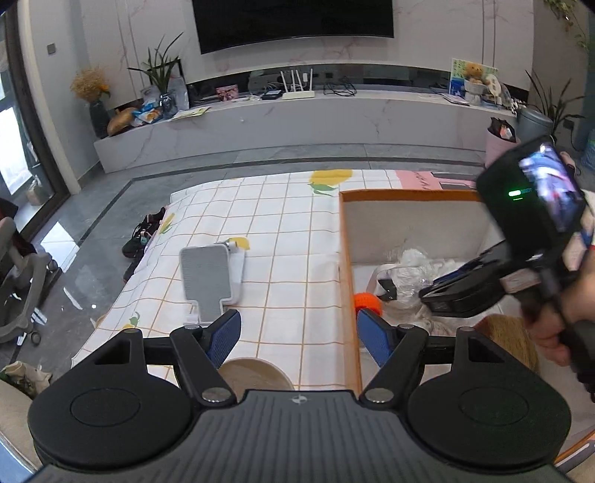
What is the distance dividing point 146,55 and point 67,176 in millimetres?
1130

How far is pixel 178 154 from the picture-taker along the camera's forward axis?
68.28 inches

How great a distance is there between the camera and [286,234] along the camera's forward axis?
1.370 feet

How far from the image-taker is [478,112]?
1.339 meters

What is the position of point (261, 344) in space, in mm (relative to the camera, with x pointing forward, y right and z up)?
(291, -41, -106)

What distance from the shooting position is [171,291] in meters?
0.351

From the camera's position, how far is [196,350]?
3.22 inches

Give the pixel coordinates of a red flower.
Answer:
(367, 301)

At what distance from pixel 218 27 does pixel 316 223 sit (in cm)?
164.4

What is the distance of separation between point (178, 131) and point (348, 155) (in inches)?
43.80

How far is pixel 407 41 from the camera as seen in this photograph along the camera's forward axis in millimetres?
1317

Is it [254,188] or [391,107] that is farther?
[391,107]

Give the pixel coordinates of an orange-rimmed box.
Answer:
(344, 260)

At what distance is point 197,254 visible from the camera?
0.307 m

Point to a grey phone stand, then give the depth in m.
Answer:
[208, 275], 0.307 m

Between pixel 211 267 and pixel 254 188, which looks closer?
pixel 211 267

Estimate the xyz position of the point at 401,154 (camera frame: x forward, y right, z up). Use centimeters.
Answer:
(149.8, 59.7, 54.6)

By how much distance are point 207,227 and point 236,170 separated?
3.779 feet

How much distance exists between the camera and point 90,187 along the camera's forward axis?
5.684ft

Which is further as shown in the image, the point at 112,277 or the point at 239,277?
the point at 112,277

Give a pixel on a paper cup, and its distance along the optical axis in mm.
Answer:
(253,375), 186 mm
